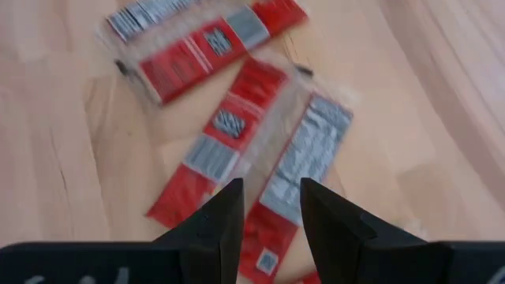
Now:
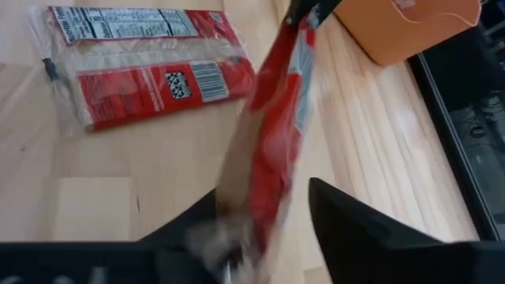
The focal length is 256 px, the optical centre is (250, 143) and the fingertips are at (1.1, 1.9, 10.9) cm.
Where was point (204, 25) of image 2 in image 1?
out of view
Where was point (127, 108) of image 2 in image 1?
[182, 77]
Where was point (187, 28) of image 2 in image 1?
out of view
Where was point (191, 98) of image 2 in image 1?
[234, 50]
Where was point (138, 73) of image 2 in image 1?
[182, 44]
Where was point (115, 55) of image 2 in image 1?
[161, 37]
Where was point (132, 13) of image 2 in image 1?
out of view
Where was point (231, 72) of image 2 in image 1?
[266, 10]
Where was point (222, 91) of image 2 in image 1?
[261, 33]
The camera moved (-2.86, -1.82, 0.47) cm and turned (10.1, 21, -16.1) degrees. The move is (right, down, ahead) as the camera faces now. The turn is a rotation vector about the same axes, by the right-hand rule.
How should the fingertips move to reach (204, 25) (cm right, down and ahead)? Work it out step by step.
Same point in image 1: out of view, so can't triangulate
Depth ≈ 25.5 cm
Right of the camera = (x − centre x) × depth ÷ focal length = (204 − 250) × 25.5 ÷ 256 = -4.6 cm
Down from the camera = (y − centre y) × depth ÷ focal length = (25 − 143) × 25.5 ÷ 256 = -11.8 cm
From the fingertips = (right, down, depth) − fingertips = (-4.6, -11.8, 25.5) − (1.1, 1.9, 10.9) = (-5.7, -13.7, 14.6) cm
Is that point where the fingertips would close? no
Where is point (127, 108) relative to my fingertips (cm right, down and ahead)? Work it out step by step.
Same point in image 1: (182, 77)
Lens distortion: small
Without the rotation = (182, 77) rotated by (-10.1, -21, 16.1) degrees = (91, 84)
Shift in x = 91 − 127 = -36 px
Pixels from centre = 91 − 250 = -159 px
Depth = (focal length × move right − pixels from centre × move ahead) ÷ shift = (256 × (-2.86) − (-159) × 0.47) ÷ (-36) = (-732.16 − (-74.73)) ÷ (-36) = -657.43 ÷ (-36) = 18.3 cm
Right of the camera = (x − centre x) × depth ÷ focal length = (127 − 250) × 18.3 ÷ 256 = -8.8 cm
Down from the camera = (y − centre y) × depth ÷ focal length = (108 − 143) × 18.3 ÷ 256 = -2.5 cm
From the fingertips = (right, down, depth) − fingertips = (-8.8, -2.5, 18.3) − (1.1, 1.9, 10.9) = (-9.9, -4.4, 7.4) cm
Is that point where the fingertips would close? no
